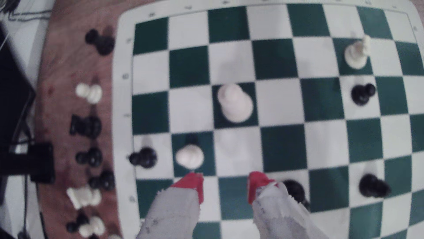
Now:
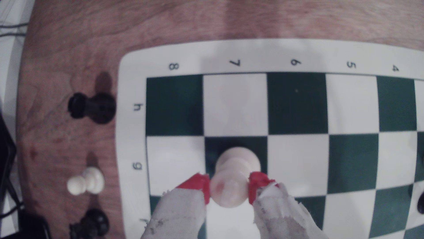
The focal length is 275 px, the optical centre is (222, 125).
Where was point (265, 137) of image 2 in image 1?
[207, 46]
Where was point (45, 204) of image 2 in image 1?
[54, 127]
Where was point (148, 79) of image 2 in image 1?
[136, 24]
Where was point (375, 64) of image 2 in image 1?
out of view
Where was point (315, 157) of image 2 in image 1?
[243, 56]
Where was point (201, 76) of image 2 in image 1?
[168, 17]
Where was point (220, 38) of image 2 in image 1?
out of view
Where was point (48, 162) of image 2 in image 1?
[62, 93]
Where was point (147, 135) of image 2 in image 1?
[133, 56]
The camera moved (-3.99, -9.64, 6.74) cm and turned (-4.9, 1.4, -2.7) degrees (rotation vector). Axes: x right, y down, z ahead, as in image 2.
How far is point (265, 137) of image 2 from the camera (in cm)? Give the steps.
Match in image 1: (207, 46)
Lens distortion: small
Corrected for the turn = (207, 46) rotated by (4.9, -1.4, 2.7) degrees = (204, 19)
Parallax in y = 19 − 137 = -118 px
Pixels from centre = 19 − 125 = -106 px
Depth = (focal length × move down − pixels from centre × move ahead) ÷ parallax = (275 × (-9.64) − (-106) × 6.74) ÷ (-118) = (-2651 − (-714.44)) ÷ (-118) = -1936.56 ÷ (-118) = 16.4 cm
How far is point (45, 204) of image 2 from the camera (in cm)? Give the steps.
Match in image 1: (54, 127)
Lens distortion: too large to triangulate
Depth ≈ 17.9 cm
